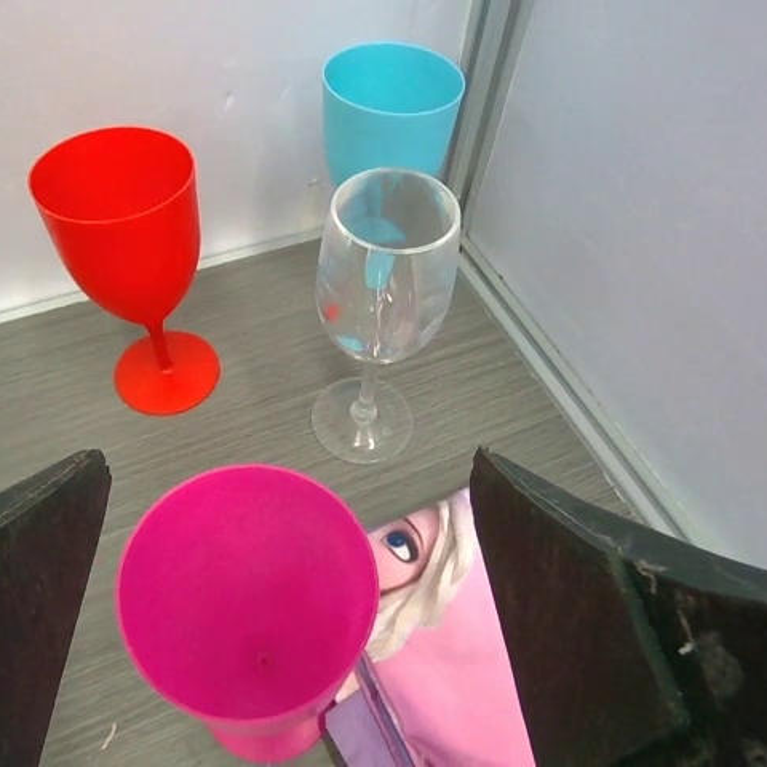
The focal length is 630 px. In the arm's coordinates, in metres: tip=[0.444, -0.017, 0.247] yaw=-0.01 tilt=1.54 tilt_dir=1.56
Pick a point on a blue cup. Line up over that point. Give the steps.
Blue cup: pixel (393, 95)
Spot straight below the gripper: (295, 646)
Gap right in the picture ≈ 0.065 m
Gap up in the picture ≈ 0.317 m
Picture right, in the arm's axes = (cos(yaw), sin(yaw)) = (cos(-0.01), sin(-0.01)) = (1.000, -0.010)
Picture up, in the arm's axes = (-sin(yaw), cos(yaw)) = (0.010, 1.000)
Move = gap right × picture right + gap up × picture up = 0.065 × (1.000, -0.010) + 0.317 × (0.010, 1.000) = (0.068, 0.316) m
Goal = tip + move = (0.444, -0.017) + (0.068, 0.316) = (0.512, 0.299) m
Length of the move = √(0.068² + 0.316²) = 0.323 m
Already lined up (within 0.02 m)? 0.323 ≥ 0.02, so no
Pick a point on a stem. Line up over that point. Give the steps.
Stem: pixel (155, 331)
Spot straight below the gripper: (295, 646)
Gap right in the picture ≈ -0.090 m
Gap up in the picture ≈ 0.202 m
Picture right, in the arm's axes = (cos(yaw), sin(yaw)) = (cos(-0.01), sin(-0.01)) = (1.000, -0.010)
Picture up, in the arm's axes = (-sin(yaw), cos(yaw)) = (0.010, 1.000)
Move = gap right × picture right + gap up × picture up = -0.090 × (1.000, -0.010) + 0.202 × (0.010, 1.000) = (-0.088, 0.203) m
Goal = tip + move = (0.444, -0.017) + (-0.088, 0.203) = (0.356, 0.186) m
Length of the move = √((-0.088)² + 0.203²) = 0.221 m
Already lined up (within 0.02 m)? 0.221 ≥ 0.02, so no
